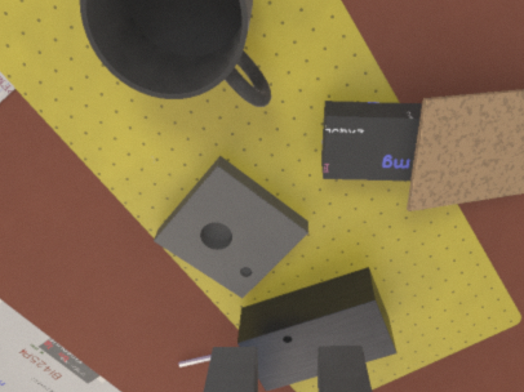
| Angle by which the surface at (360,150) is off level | 0 degrees |
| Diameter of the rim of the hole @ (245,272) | 1.1cm |
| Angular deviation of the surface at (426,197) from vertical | 71 degrees |
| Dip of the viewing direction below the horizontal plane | 62 degrees |
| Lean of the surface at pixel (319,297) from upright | 0 degrees |
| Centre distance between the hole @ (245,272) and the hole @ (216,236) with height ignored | 4.3cm |
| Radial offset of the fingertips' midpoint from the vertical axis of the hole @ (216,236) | 17.1cm |
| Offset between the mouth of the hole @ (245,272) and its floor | 0.5cm |
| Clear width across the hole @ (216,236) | 2.7cm |
